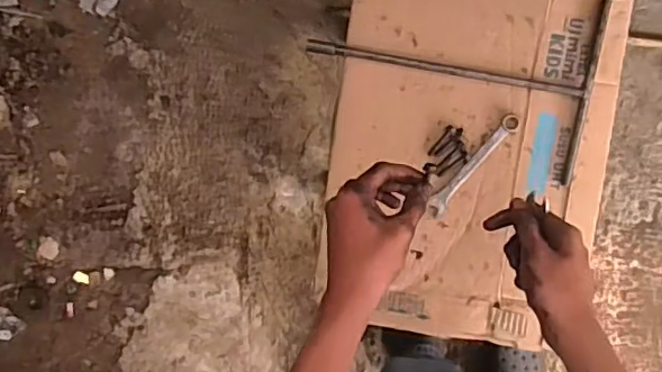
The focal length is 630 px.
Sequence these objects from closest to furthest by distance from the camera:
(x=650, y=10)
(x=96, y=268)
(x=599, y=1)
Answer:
(x=599, y=1)
(x=650, y=10)
(x=96, y=268)

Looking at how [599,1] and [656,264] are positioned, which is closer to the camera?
[599,1]

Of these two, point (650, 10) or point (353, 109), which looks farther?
point (650, 10)

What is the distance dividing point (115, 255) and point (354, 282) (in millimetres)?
818

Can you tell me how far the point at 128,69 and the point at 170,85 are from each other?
0.257 ft

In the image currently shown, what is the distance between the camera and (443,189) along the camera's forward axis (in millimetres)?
676

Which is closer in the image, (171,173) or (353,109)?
(353,109)

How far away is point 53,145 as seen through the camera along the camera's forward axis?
3.759 ft

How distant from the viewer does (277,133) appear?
1142 mm

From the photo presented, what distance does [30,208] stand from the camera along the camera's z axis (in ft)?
3.832

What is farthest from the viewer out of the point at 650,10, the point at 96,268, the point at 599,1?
the point at 96,268

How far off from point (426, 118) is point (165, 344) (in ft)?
2.511

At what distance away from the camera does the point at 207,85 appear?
44.26 inches

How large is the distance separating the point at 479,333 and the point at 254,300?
59.0 centimetres

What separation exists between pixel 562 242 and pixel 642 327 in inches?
29.24

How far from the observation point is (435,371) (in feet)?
3.426

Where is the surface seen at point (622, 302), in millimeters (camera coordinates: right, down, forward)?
(523, 209, 1131)

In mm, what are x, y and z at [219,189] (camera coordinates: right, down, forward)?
(-204, 5, 1159)

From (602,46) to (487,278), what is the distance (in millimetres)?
271

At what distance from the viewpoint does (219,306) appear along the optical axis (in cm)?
119.7

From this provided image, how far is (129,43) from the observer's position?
1.113 m

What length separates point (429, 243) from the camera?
68.8cm

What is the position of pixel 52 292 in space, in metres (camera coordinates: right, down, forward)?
(-0.519, 0.198, 1.193)
